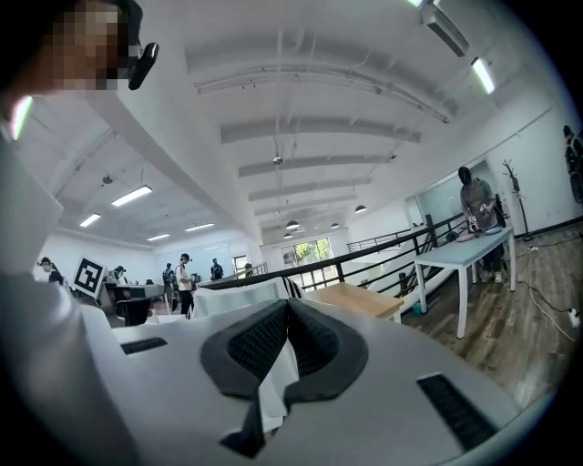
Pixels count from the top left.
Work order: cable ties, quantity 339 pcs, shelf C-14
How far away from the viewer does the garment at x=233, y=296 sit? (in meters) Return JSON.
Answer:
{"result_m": 0.3}
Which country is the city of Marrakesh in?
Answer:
Marrakesh is in Morocco.
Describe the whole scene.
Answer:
A dark gripper points into a large white-walled room with ceiling lights and a wood-look floor on the right. A person stands at a light blue table on the right, while others are around the desks on the left. A dark railing runs through the middle, and a person with a blurred face is close to the camera at the upper left.
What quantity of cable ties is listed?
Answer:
339 pcs
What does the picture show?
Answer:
A wide fisheye view of a bright white room with tables, several people and a dark gripper in the foreground.
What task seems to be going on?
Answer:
The task isn't clear, but the gripper seems to be held over white material while someone else works at a table.
